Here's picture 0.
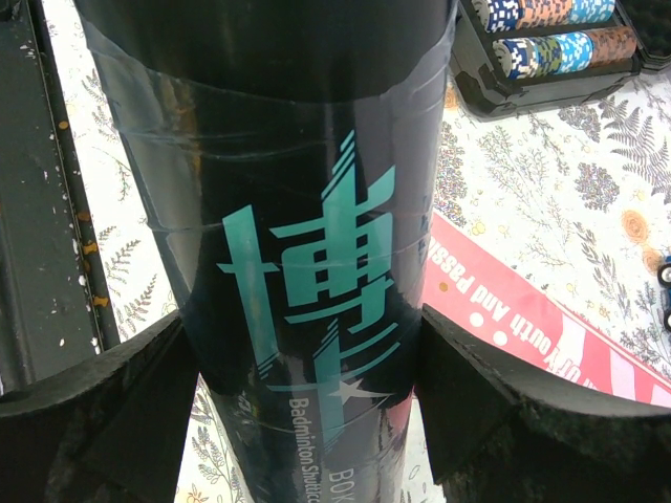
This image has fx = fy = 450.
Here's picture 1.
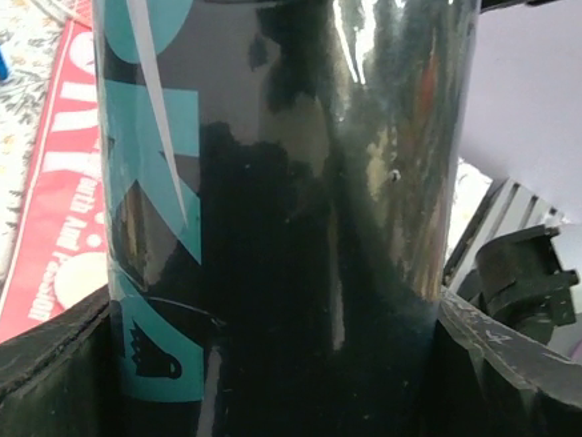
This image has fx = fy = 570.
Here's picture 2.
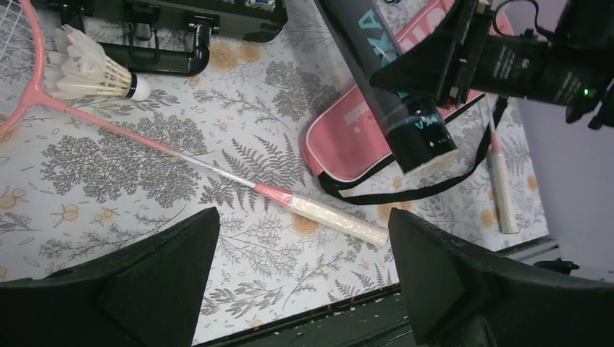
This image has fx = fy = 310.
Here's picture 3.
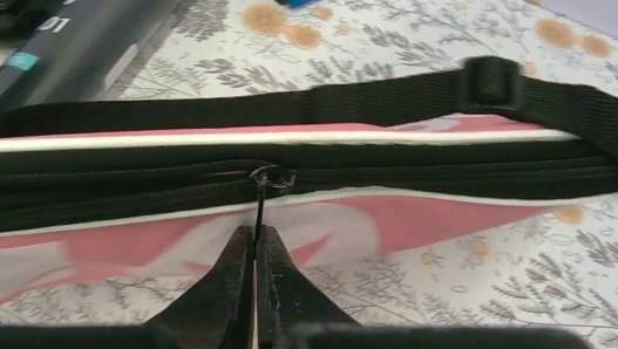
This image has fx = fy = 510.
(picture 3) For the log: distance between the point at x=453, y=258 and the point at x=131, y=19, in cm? around 30.0 centimetres
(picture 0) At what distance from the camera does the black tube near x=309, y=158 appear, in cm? around 7.5 centimetres
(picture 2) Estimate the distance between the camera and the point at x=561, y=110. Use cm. around 69.8 centimetres
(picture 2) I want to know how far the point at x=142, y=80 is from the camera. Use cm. around 32.5 centimetres
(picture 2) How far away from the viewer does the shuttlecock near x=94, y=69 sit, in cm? around 28.0 centimetres
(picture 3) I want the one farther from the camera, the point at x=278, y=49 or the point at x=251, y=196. the point at x=278, y=49
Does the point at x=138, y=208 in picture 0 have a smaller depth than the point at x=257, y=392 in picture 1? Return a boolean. false
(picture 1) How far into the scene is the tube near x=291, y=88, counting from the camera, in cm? around 7.3 centimetres
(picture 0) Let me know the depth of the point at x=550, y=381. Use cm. around 8.5 centimetres
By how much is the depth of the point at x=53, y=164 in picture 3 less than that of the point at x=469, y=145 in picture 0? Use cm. 34.0 centimetres
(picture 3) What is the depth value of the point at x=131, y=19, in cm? around 37.8 centimetres
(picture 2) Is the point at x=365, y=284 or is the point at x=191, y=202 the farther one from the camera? the point at x=365, y=284
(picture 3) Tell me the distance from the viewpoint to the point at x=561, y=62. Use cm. around 50.7 centimetres
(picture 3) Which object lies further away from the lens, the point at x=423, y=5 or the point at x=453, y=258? the point at x=423, y=5
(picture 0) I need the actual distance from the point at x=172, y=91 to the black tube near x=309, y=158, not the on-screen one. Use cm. around 2.4 centimetres
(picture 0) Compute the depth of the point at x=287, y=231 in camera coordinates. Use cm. around 8.1 centimetres
